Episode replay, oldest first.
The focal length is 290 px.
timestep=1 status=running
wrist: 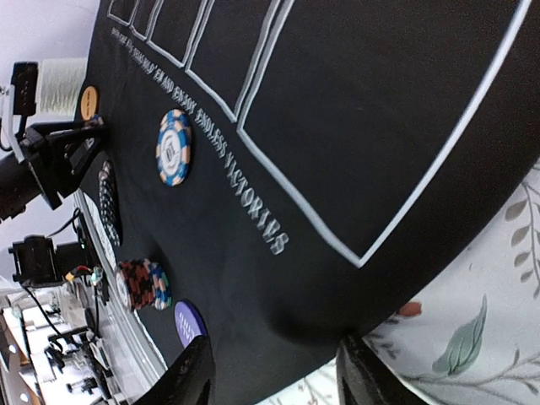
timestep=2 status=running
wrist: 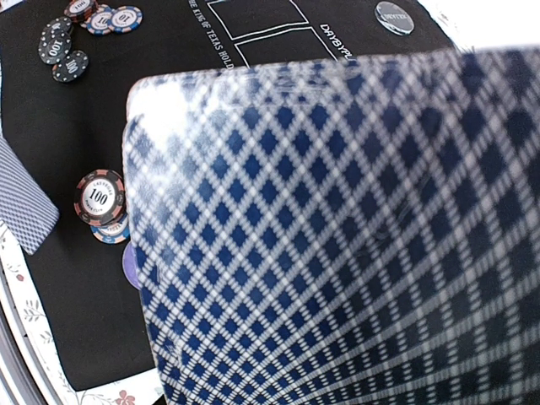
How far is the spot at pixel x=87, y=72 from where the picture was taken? 22.1 cm
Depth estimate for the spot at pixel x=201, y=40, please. 25.2 cm
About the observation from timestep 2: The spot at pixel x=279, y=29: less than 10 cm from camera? no
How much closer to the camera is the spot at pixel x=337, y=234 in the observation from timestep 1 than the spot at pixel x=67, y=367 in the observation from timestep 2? 7.0 cm
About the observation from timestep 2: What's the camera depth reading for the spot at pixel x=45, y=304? 17.3 cm
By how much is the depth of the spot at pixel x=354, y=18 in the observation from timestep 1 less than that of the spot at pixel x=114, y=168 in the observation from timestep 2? 13.7 cm
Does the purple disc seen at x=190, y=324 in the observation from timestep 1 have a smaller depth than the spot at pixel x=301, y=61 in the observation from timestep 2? yes
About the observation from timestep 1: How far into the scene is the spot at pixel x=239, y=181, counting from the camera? 12.6 cm
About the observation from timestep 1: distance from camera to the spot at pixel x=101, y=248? 40.1 cm
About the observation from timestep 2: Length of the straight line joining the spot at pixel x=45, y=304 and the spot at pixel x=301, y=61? 32.4 cm
